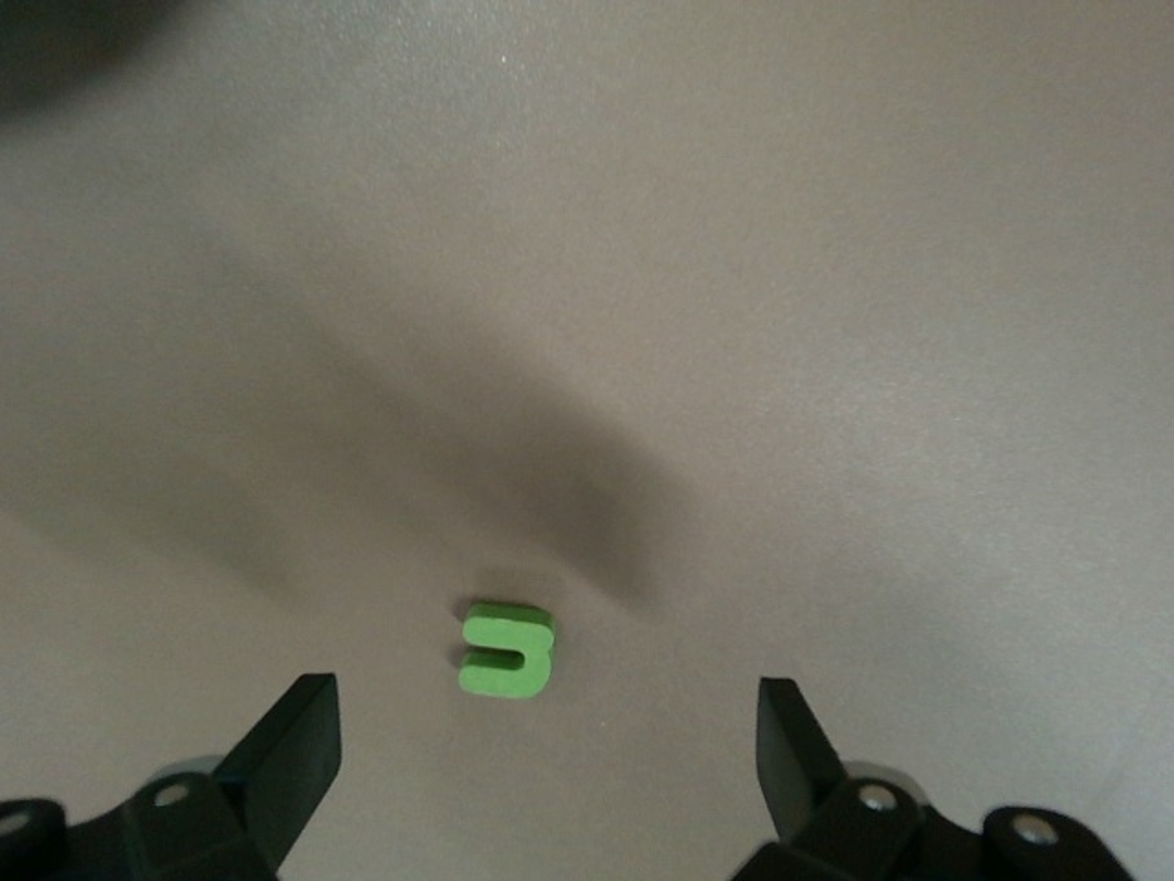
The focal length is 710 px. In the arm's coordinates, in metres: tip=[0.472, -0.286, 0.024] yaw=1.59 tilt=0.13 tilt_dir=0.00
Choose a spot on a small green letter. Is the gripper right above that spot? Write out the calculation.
Small green letter: at (505, 650)
Going straight down, the gripper lands at: (553, 664)
Gap right in the picture ~ -0.014 m
Gap up in the picture ~ 0.000 m
Picture right, in the arm's axes = (cos(yaw), sin(yaw)) = (cos(1.59), sin(1.59)) = (-0.019, 1.000)
Picture up, in the arm's axes = (-sin(yaw), cos(yaw)) = (-1.000, -0.019)
Move = gap right * picture right + gap up * picture up = -0.014 * (-0.019, 1.000) + 0.000 * (-1.000, -0.019) = (0.000, -0.014) m
New position = tip + move = (0.472, -0.286) + (0.000, -0.014) = (0.472, -0.300) m
Length of the move = sqrt(0.000**2 + (-0.014)**2) = 0.014 m
Lined up (within 0.02 m)? 0.014 < 0.02, so yes
